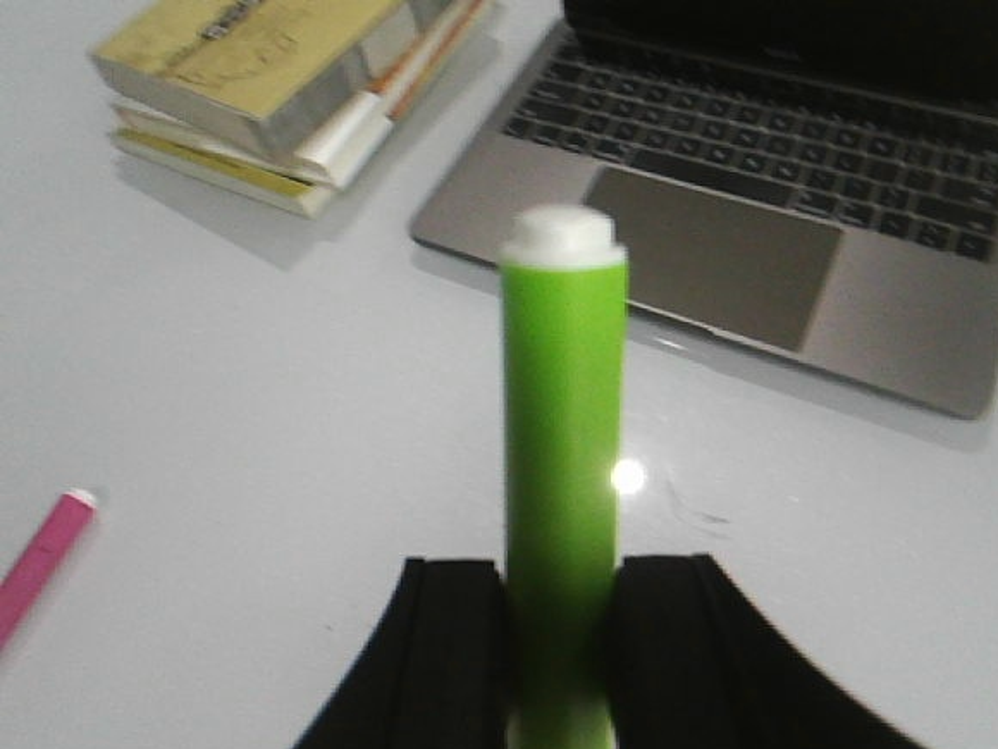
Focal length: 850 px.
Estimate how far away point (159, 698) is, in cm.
34.4
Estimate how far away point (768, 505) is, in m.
0.372
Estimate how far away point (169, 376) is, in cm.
43.8
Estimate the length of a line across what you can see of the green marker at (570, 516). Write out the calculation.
True size ≈ 1.3 cm
Endpoints: (508, 516), (615, 516)
Size in pixels = 615 - 508 = 107 px
